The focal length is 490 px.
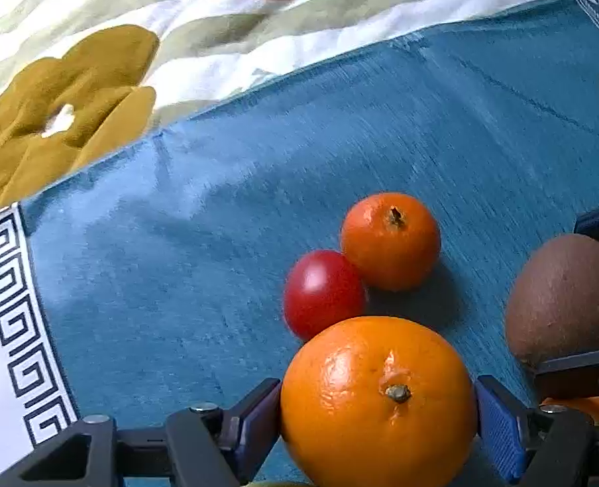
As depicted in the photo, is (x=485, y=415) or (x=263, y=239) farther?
(x=263, y=239)

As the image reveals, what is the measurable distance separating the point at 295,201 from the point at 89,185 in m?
0.104

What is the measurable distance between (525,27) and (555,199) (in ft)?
0.477

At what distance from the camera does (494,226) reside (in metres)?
0.213

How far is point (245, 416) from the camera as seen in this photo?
11.7 centimetres

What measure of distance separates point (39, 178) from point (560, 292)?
495mm

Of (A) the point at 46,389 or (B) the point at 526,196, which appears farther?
(B) the point at 526,196

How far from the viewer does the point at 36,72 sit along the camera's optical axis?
53.7 cm

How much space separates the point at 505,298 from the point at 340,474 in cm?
11.6

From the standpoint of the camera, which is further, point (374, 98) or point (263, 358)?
point (374, 98)

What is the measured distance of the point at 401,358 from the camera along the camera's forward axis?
12.6cm

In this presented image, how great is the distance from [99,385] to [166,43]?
1.564ft

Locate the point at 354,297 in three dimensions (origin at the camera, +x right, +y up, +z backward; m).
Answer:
(0.020, -0.020, -0.180)

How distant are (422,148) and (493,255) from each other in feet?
0.210

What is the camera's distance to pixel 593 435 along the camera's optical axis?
8.2cm

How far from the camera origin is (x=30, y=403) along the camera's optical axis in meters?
0.180

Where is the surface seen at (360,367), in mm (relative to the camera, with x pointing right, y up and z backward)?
(16, -32, -125)

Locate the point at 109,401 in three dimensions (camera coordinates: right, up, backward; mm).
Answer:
(-78, -61, -181)

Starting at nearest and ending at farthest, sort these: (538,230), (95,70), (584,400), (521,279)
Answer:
(584,400)
(521,279)
(538,230)
(95,70)

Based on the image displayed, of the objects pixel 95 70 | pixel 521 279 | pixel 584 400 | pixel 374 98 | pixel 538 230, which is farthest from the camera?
pixel 95 70

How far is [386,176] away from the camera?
0.226 m

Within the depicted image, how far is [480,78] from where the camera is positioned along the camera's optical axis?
0.257 meters

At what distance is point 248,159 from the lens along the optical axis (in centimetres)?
23.2
